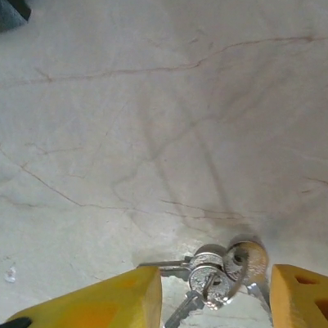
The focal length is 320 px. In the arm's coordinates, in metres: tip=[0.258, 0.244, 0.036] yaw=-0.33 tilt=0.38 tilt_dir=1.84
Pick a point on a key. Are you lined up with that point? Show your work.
Key: pixel (212, 269)
Where the gripper would land: (229, 247)
Error right in the picture: about -0.008 m
Error up in the picture: about -0.009 m
Picture right, in the arm's axes = (cos(yaw), sin(yaw)) = (cos(-0.33), sin(-0.33)) = (0.946, -0.324)
Picture up, in the arm's axes = (-sin(yaw), cos(yaw)) = (0.324, 0.946)
Move = error right * picture right + error up * picture up = -0.008 * (0.946, -0.324) + (-0.009) * (0.324, 0.946) = (-0.010, -0.006) m
Target = tip + move = (0.258, 0.244) + (-0.010, -0.006) = (0.248, 0.238) m
Length of the move = sqrt((-0.010)^2 + (-0.006)^2) = 0.012 m
Lined up (within 0.02 m)? 0.012 < 0.02, so yes
